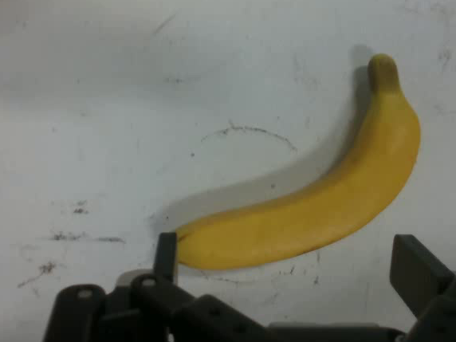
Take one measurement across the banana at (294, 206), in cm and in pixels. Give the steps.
True size: about 16.0 cm
Edge pixels: (223, 269), (410, 105)
Size in pixels = sqrt((410 - 223)^2 + (269 - 105)^2) = 249 px
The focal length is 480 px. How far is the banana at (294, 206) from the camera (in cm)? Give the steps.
Distance from the camera = focal length * true size / size in pixels = 480 * 16.0 / 249 = 30.8 cm
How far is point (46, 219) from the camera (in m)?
0.327
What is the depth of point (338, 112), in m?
0.341
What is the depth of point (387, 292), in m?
0.358
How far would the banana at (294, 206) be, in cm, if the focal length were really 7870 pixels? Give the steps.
Distance from the camera = focal length * true size / size in pixels = 7870 * 16.0 / 249 = 505.7 cm
